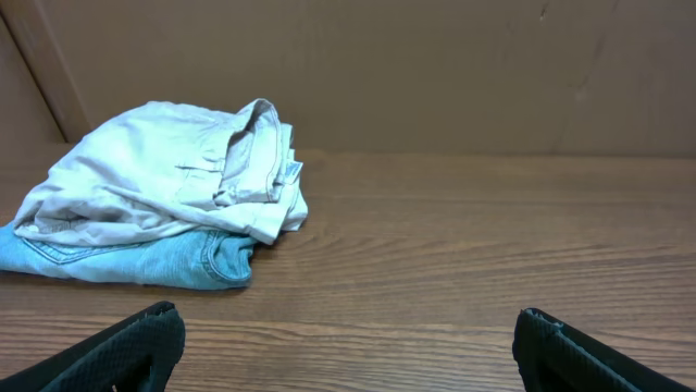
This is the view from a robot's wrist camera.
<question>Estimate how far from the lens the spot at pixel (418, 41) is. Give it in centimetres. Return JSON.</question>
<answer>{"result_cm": 51.2}</answer>
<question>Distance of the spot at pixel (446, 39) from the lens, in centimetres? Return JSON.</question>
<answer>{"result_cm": 51.0}</answer>
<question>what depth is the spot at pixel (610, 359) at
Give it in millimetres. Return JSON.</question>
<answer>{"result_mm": 65}</answer>
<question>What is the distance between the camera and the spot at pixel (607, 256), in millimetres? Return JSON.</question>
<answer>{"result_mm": 380}</answer>
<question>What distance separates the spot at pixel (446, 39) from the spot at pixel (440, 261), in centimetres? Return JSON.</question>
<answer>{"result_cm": 33.0}</answer>
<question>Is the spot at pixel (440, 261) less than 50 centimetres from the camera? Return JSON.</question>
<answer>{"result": true}</answer>
